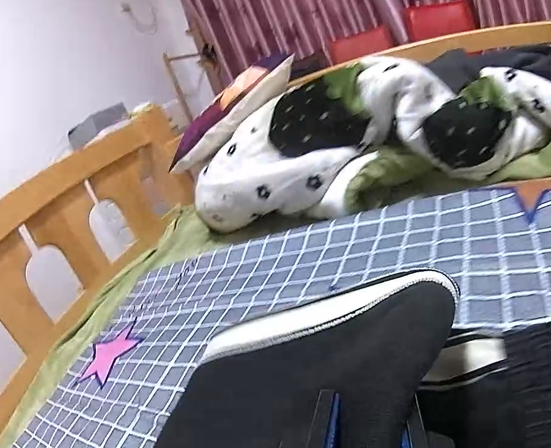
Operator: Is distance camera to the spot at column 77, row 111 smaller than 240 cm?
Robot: Yes
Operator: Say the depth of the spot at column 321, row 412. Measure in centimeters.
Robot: Roughly 9.6 cm
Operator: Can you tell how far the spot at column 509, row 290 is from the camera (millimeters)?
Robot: Roughly 313 mm
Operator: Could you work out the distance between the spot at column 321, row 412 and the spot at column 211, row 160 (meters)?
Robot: Roughly 0.742 m
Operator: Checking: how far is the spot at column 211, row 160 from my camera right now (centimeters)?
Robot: Roughly 79.7 cm
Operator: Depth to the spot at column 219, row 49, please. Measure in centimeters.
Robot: Roughly 241.2 cm
